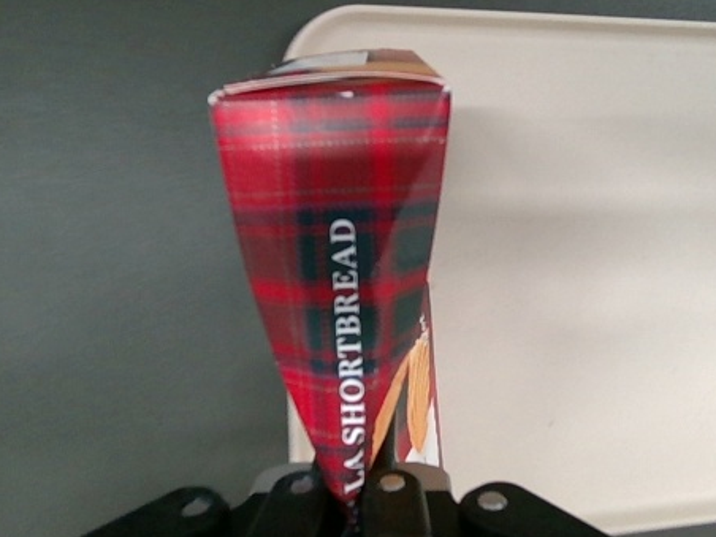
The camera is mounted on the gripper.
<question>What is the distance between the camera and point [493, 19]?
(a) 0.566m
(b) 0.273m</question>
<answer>b</answer>
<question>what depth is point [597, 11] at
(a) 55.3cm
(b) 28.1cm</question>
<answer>b</answer>
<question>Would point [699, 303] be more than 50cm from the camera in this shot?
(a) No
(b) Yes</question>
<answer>a</answer>
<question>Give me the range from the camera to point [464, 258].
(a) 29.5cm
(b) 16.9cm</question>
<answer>a</answer>
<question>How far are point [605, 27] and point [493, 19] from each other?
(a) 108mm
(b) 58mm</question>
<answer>b</answer>
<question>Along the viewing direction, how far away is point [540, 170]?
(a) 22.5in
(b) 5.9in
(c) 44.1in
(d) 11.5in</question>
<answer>d</answer>
